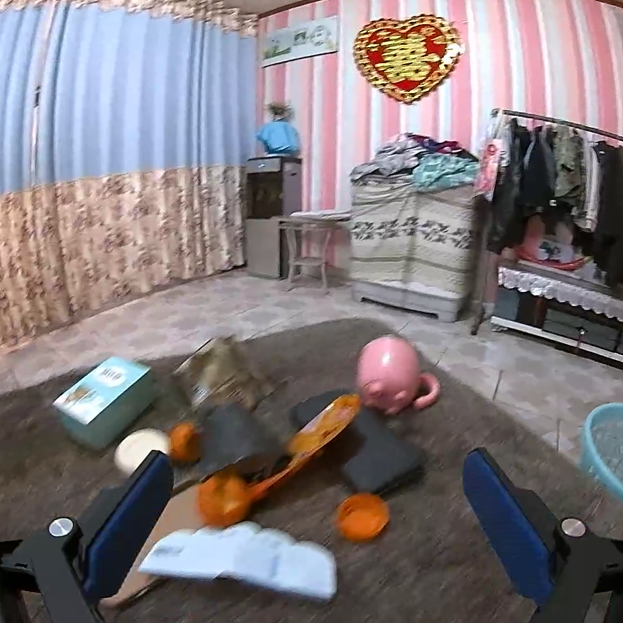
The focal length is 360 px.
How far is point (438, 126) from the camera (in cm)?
202.7
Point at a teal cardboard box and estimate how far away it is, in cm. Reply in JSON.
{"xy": [106, 400], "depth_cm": 34.5}
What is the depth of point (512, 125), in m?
1.455
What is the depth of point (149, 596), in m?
0.202
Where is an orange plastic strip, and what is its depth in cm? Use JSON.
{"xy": [310, 442], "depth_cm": 33.8}
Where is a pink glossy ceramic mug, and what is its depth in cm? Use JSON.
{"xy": [387, 376], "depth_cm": 40.1}
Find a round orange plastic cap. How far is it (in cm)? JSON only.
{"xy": [362, 516], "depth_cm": 27.8}
